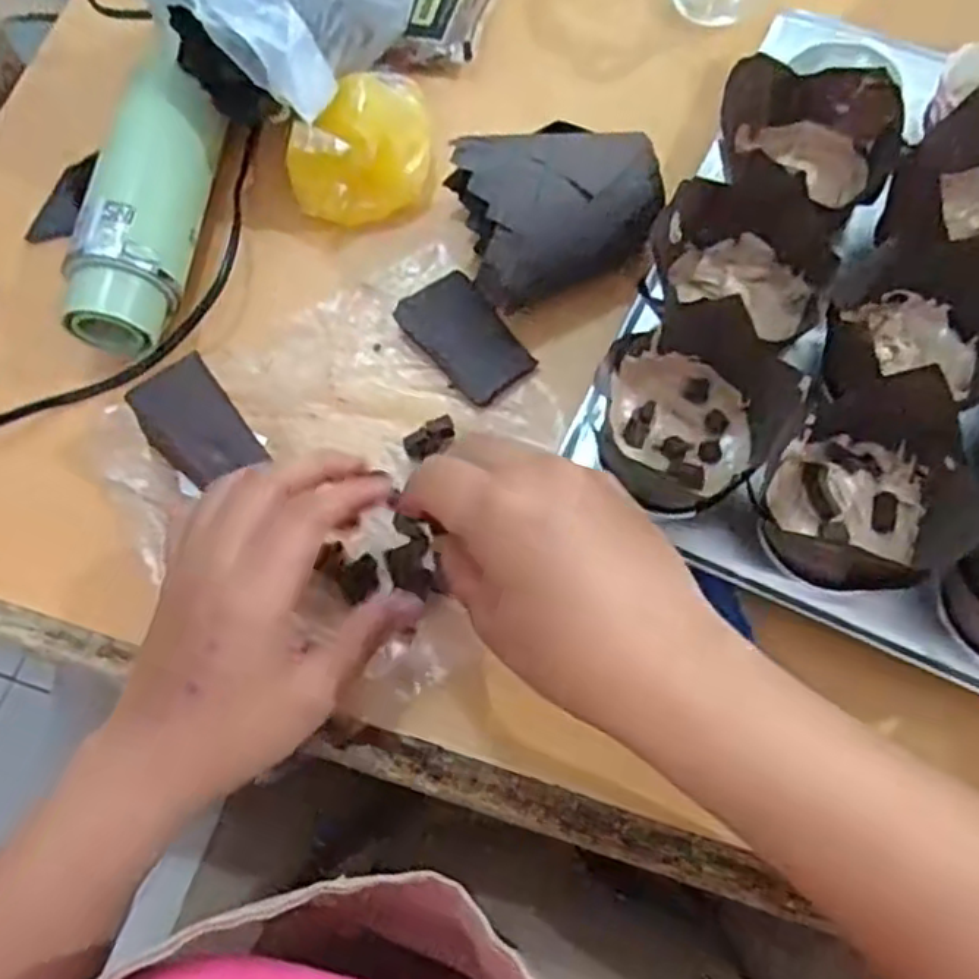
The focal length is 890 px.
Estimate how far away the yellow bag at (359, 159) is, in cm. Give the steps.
Edge pixels: (358, 73), (358, 228)
Actual size ≈ 7.9 cm
Size in the image = 228 - 73 = 155 px
Distance = focal length · actual size / size in the image = 890 · 7.9 / 155 = 45.4 cm
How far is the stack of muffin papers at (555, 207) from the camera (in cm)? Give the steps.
Edge pixels: (444, 184), (663, 184)
Actual size ≈ 10.5 cm
Size in the image = 663 - 444 = 219 px
Distance = focal length · actual size / size in the image = 890 · 10.5 / 219 = 42.7 cm
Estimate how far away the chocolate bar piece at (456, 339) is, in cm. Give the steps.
Edge pixels: (422, 287), (506, 391)
Actual size ≈ 6.6 cm
Size in the image = √((506 - 422)² + (391 - 287)²) = 134 px
Distance = focal length · actual size / size in the image = 890 · 6.6 / 134 = 43.8 cm
